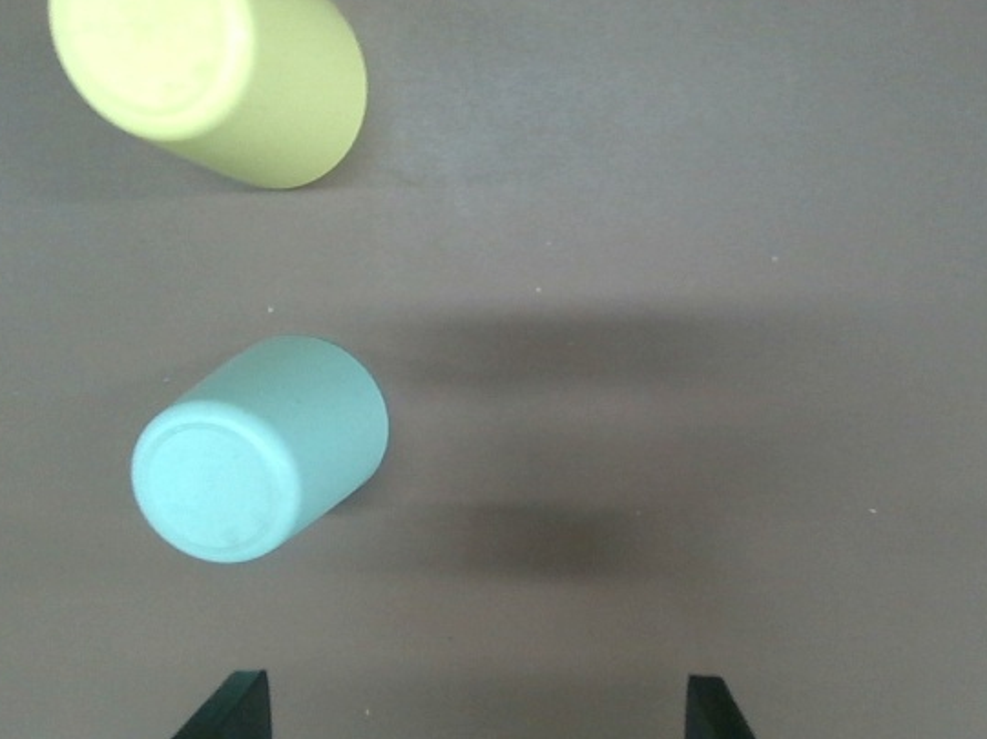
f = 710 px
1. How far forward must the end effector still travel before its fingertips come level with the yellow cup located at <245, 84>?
That'd be 5.1 cm.
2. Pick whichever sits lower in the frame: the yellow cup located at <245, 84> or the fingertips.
In the frame, the fingertips appear lower than the yellow cup located at <245, 84>.
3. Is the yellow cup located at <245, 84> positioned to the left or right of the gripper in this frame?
Easy: left.
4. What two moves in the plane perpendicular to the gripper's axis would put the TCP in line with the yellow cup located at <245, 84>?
Shift 6.9 cm to the left and 15.3 cm up.
